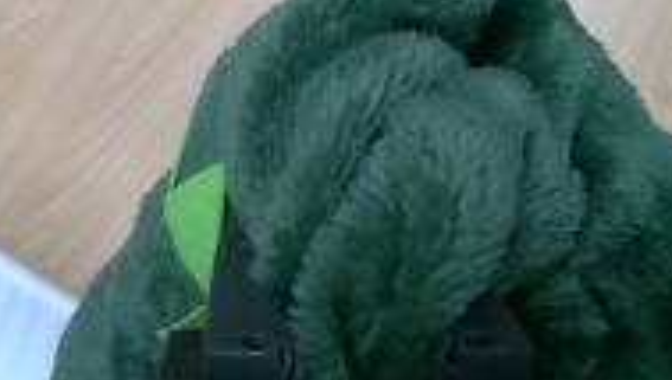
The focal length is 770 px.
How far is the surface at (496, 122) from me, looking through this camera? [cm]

~8.6 cm.

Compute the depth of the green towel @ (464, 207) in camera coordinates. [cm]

~8.1 cm.

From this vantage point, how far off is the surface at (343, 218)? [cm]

~8.2 cm.

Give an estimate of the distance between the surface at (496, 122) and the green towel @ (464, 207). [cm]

~1.1 cm.

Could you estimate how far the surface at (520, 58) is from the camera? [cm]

~9.9 cm.

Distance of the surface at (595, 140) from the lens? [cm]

~10.0 cm.

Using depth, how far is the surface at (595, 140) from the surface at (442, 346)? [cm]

~3.7 cm.

